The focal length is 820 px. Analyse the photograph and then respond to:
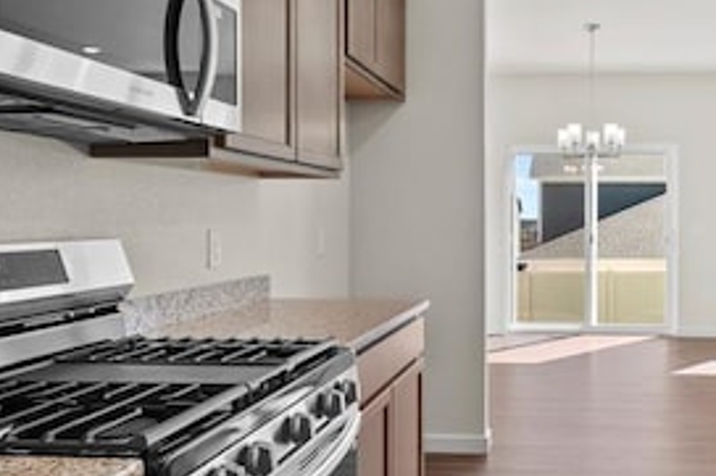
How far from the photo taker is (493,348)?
7.59m

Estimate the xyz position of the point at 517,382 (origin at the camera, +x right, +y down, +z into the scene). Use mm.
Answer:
(1179, 1063, 5916)

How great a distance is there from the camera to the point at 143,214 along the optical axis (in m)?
2.51

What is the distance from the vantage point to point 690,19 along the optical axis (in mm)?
5872

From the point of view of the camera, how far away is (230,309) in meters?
2.97

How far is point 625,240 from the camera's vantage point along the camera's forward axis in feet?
27.6

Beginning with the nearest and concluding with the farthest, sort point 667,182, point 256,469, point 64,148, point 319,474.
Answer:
point 256,469 < point 319,474 < point 64,148 < point 667,182

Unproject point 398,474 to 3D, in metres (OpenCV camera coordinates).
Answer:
(0.14, 0.75, 2.62)

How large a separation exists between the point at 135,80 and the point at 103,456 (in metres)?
0.76

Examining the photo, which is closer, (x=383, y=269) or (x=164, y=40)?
(x=164, y=40)

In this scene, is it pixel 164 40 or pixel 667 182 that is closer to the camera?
pixel 164 40

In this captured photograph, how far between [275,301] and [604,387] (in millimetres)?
3242

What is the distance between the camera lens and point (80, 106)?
157 cm

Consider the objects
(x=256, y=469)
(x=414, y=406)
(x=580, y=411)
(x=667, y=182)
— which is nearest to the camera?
(x=256, y=469)

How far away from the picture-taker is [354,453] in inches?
74.3

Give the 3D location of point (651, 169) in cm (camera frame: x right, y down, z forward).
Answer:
(311, -73, 829)

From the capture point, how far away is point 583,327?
8411 millimetres

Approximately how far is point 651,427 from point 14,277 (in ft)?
12.1

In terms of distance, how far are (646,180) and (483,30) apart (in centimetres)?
484

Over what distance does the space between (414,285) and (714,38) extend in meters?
3.97

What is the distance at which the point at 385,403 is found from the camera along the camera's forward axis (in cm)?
246

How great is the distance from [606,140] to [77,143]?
5.39 m
